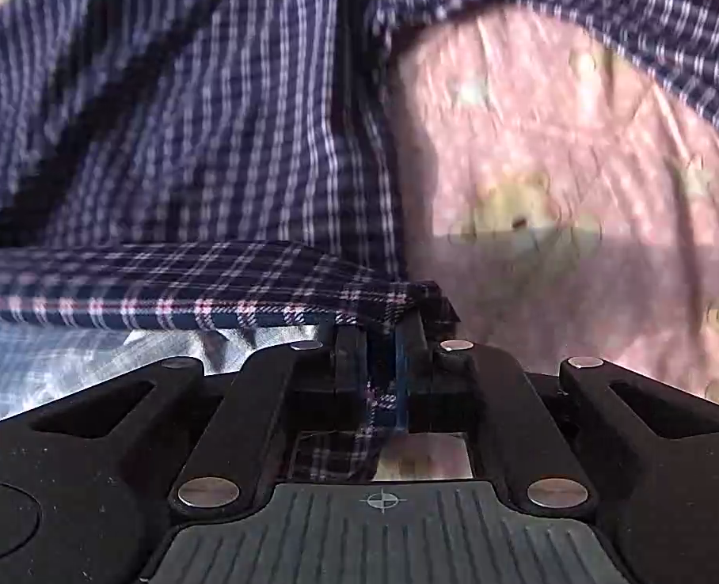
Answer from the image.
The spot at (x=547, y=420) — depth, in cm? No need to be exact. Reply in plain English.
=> The spot at (x=547, y=420) is at a depth of 8 centimetres.
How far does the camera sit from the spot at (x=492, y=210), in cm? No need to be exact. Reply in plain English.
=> Relative to the camera, the spot at (x=492, y=210) sits at a depth of 27 centimetres.
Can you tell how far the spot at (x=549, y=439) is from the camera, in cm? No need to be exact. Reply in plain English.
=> The camera depth at the spot at (x=549, y=439) is 7 centimetres.
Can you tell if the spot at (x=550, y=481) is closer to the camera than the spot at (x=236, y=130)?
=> yes
